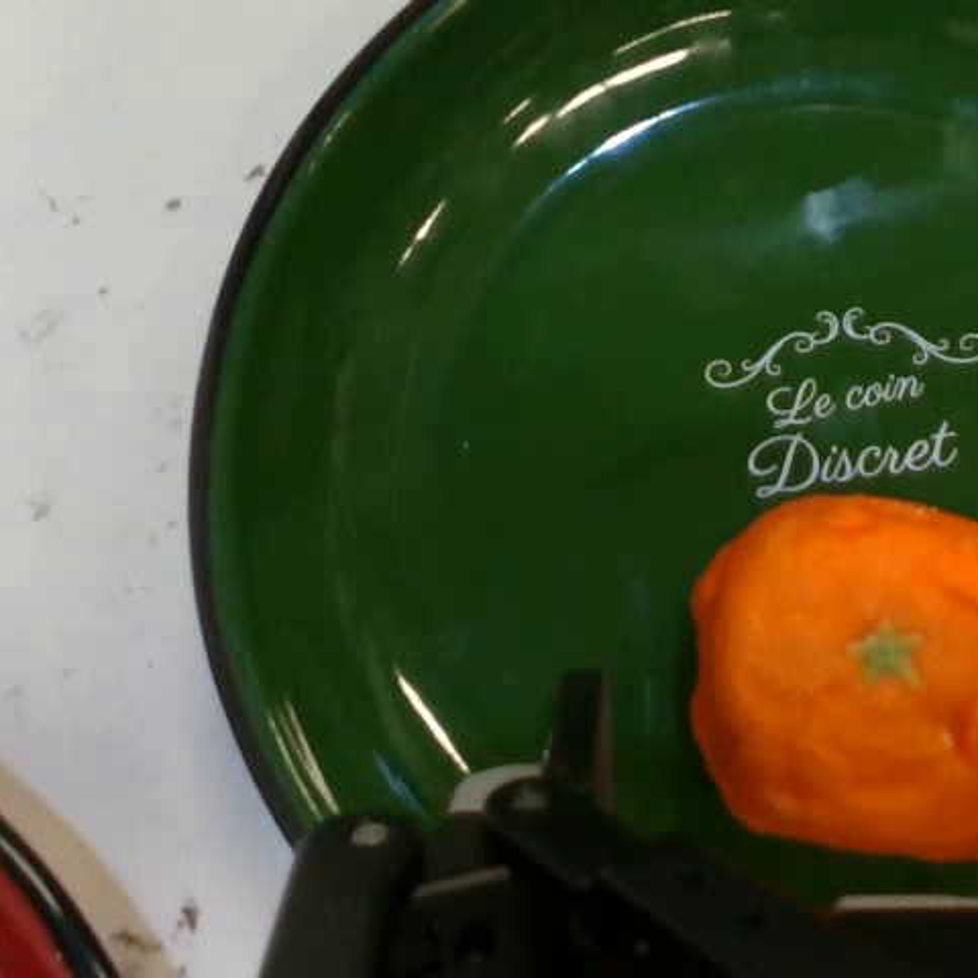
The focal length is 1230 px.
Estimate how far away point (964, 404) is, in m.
0.24
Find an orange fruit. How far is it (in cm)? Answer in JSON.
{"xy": [887, 697], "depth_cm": 18.3}
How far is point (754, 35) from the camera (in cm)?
24.9
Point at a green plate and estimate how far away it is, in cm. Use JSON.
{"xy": [602, 280], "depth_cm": 24.5}
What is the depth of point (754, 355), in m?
0.24
